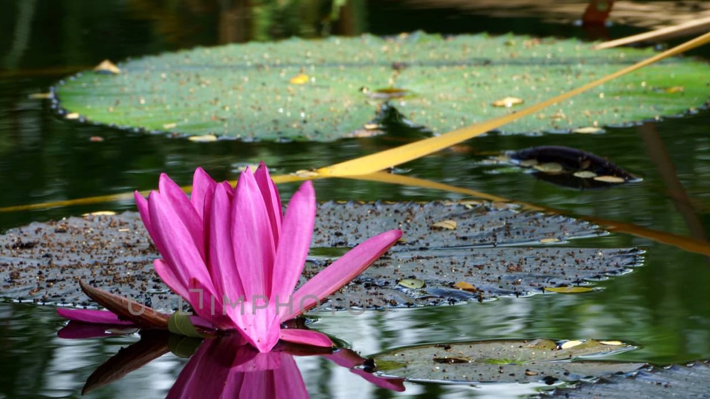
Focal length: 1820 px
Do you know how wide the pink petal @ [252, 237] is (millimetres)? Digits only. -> 17
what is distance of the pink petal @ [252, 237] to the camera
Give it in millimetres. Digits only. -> 755
